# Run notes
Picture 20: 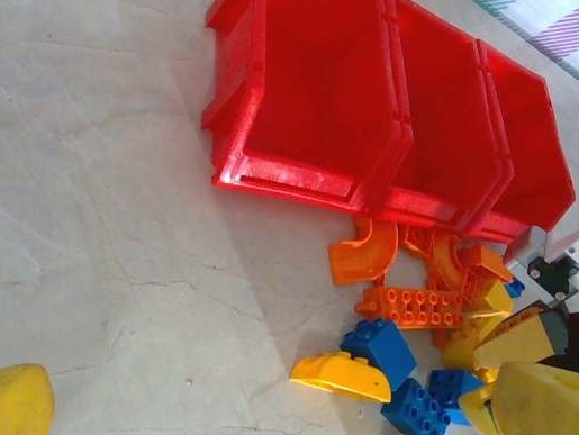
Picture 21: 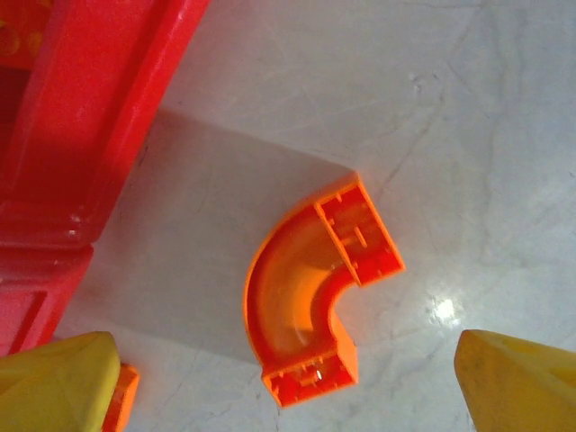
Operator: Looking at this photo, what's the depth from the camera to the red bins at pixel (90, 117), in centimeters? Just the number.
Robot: 8
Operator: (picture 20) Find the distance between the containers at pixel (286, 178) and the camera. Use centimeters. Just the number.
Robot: 30
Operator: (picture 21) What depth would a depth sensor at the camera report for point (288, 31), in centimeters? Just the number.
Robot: 11
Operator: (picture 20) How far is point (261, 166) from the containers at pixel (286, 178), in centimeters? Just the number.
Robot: 2
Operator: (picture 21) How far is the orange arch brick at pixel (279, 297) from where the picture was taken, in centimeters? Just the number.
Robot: 12
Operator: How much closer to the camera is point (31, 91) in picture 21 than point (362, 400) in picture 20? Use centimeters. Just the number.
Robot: 25
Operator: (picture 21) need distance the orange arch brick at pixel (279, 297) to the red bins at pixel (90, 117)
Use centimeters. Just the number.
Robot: 8
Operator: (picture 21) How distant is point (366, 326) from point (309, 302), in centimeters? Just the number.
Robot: 3
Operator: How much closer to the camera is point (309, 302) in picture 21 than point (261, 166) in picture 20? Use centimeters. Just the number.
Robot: 16
